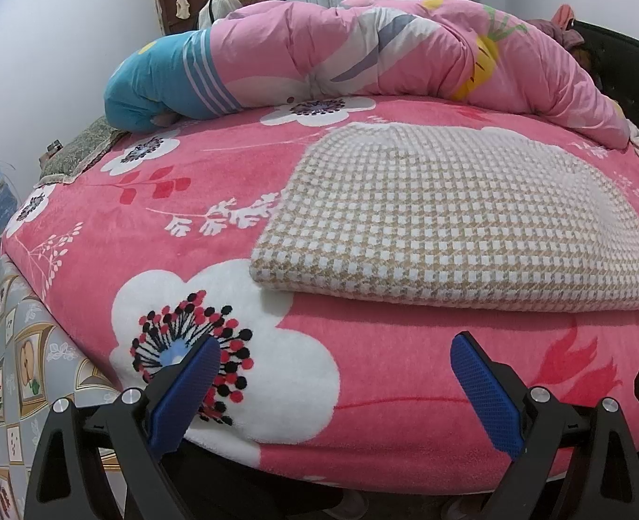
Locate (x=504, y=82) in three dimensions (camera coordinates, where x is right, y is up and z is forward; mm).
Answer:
(427, 417, 476)

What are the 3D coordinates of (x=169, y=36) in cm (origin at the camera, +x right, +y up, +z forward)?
(-40.1, 57.0, 50.2)

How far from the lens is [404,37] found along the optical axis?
1.551 feet

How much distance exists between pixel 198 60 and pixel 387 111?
0.434 m

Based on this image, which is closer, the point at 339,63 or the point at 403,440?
the point at 403,440

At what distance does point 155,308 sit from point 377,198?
23.7 centimetres

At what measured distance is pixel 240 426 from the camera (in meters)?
0.199

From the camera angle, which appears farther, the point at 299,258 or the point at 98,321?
the point at 98,321

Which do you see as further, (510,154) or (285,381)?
(510,154)

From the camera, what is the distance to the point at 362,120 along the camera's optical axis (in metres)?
0.506

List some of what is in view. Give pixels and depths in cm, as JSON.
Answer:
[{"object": "pink fleece blanket", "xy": [381, 372], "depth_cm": 19.4}]

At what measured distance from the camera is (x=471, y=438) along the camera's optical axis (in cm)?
15.6

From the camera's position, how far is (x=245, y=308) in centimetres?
23.9

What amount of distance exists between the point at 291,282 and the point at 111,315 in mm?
212

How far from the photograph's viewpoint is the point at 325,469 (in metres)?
0.186

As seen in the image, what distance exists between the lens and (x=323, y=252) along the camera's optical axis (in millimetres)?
220

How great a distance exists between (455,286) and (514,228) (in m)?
0.078

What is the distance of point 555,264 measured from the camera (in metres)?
0.176
